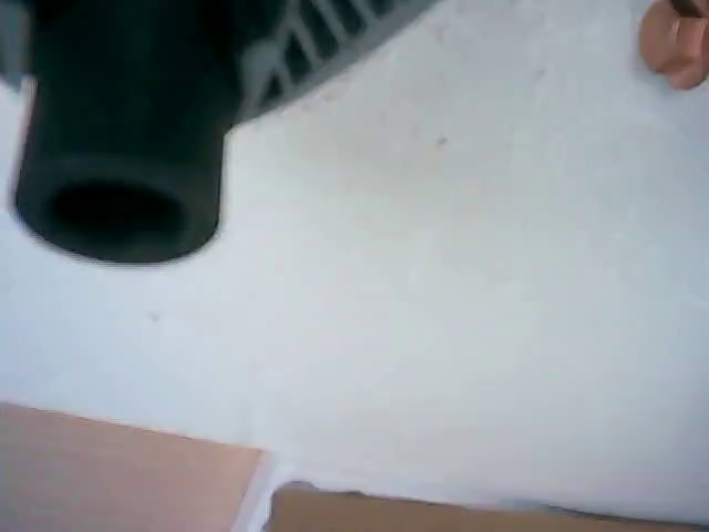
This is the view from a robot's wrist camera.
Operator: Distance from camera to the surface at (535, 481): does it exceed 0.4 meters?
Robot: nope
